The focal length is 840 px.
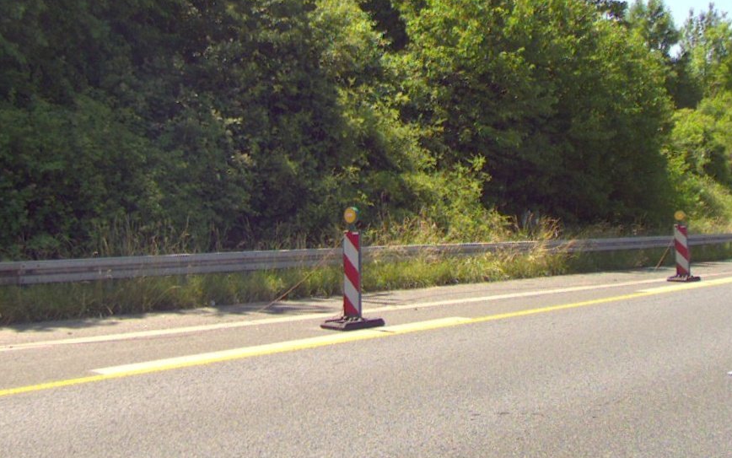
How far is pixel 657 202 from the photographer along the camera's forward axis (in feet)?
104

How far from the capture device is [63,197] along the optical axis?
1433 centimetres

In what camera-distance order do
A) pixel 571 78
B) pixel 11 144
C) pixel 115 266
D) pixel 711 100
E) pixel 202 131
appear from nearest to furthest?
pixel 115 266, pixel 11 144, pixel 202 131, pixel 571 78, pixel 711 100

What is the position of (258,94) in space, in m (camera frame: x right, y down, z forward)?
(-2.41, -2.89, 18.43)

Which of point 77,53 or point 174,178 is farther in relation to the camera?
point 77,53

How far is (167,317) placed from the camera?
11213 millimetres

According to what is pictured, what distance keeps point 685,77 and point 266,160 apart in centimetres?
4924

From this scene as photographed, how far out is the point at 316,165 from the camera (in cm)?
1965

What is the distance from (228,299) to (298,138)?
19.7ft

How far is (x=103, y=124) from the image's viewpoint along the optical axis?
15.3m

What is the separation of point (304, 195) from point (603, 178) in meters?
13.0

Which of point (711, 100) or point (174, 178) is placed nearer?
point (174, 178)

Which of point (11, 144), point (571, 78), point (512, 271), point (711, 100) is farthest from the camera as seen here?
point (711, 100)

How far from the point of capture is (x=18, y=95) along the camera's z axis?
16.3 m

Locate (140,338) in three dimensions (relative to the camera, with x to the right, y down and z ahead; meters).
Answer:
(-2.57, 1.20, 9.31)

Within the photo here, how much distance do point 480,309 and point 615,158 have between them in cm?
1743

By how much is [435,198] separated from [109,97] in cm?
833

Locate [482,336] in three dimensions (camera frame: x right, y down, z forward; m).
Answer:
(1.33, 1.20, 10.11)

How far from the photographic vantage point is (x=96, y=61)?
17741 mm

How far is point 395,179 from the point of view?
20190mm

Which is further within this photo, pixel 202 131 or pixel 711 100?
pixel 711 100

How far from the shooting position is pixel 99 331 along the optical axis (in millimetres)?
9836

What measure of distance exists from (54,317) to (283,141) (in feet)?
28.1
